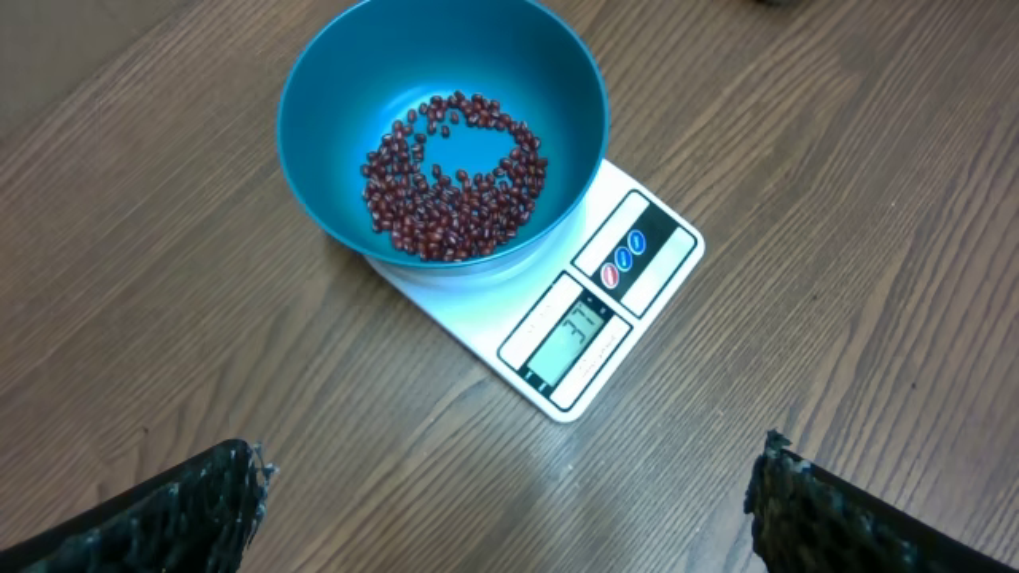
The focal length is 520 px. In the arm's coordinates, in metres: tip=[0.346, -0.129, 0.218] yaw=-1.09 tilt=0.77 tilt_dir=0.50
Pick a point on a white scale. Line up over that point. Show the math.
White scale: pixel (550, 309)
Spot straight below the gripper: (516, 460)
Offset right in the image ≈ 0.020 m
Offset up in the image ≈ 0.088 m
Image right, in the arm's axes = (cos(yaw), sin(yaw)) = (cos(-1.09), sin(-1.09)) = (0.462, -0.887)
Image up, in the arm's axes = (-sin(yaw), cos(yaw)) = (0.887, 0.462)
Move = offset right × image right + offset up × image up = 0.020 × (0.462, -0.887) + 0.088 × (0.887, 0.462) = (0.087, 0.023) m
New position = tip + move = (0.346, -0.129) + (0.087, 0.023) = (0.433, -0.106) m
Distance to move = √(0.087² + 0.023²) = 0.090 m
Lined up to begin with (within 0.02 m)? 0.090 ≥ 0.02, so no
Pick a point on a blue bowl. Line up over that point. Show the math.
Blue bowl: pixel (405, 50)
Spot straight below the gripper: (516, 460)
Offset right in the image ≈ -0.067 m
Offset up in the image ≈ 0.233 m
Image right, in the arm's axes = (cos(yaw), sin(yaw)) = (cos(-1.09), sin(-1.09)) = (0.462, -0.887)
Image up, in the arm's axes = (-sin(yaw), cos(yaw)) = (0.887, 0.462)
Move = offset right × image right + offset up × image up = -0.067 × (0.462, -0.887) + 0.233 × (0.887, 0.462) = (0.176, 0.167) m
New position = tip + move = (0.346, -0.129) + (0.176, 0.167) = (0.522, 0.038) m
Distance to move = √(0.176² + 0.167²) = 0.243 m
Lined up to begin with (within 0.02 m)? 0.243 ≥ 0.02, so no
